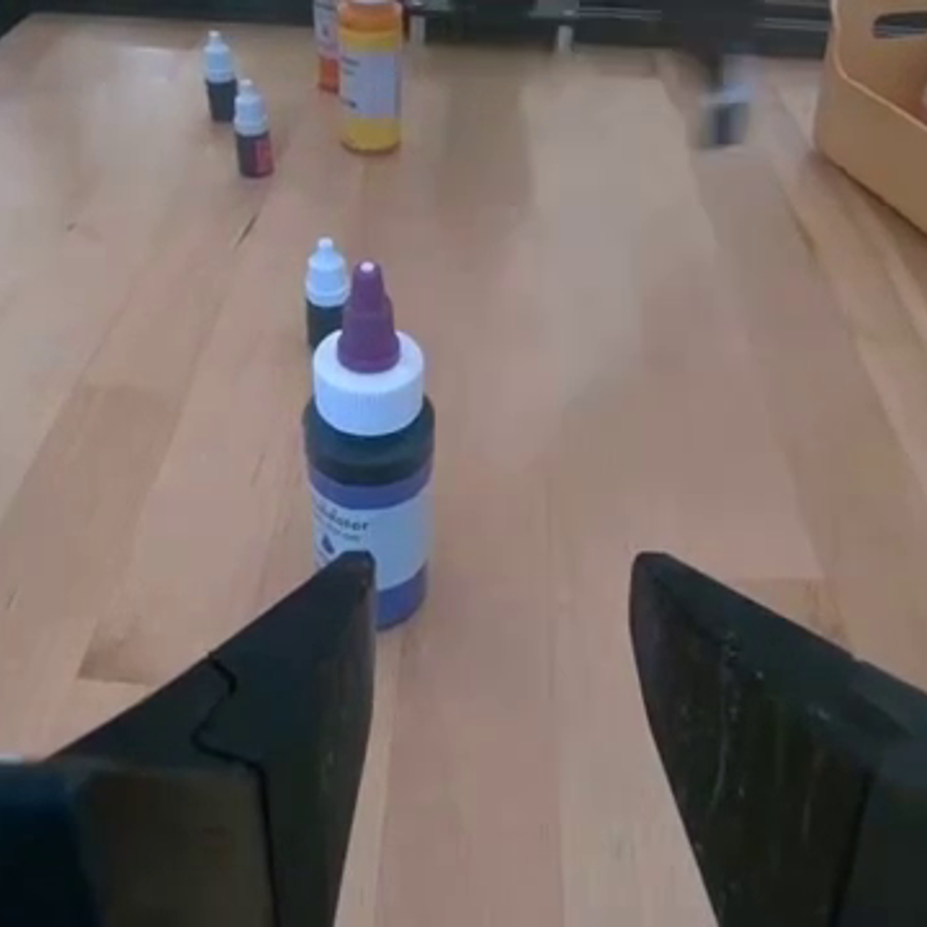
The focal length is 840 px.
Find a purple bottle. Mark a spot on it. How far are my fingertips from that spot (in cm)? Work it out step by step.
Where the fingertips would meet: pixel (515, 601), depth ≈ 10.9 cm
Purple bottle: pixel (372, 462), depth ≈ 20.7 cm
Forward = object depth - fingertip depth = 20.7 - 10.9 = 9.8 cm
Right of the fingertips ≈ -2.6 cm
Down from the fingertips ≈ -1.8 cm
Total distance = √(forward² + right² + down²) = √(9.8² + (-2.6)² + (-1.8)²) = 10.3 cm
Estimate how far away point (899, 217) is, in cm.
43.9
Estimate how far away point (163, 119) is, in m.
0.496
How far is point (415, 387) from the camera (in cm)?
20.3
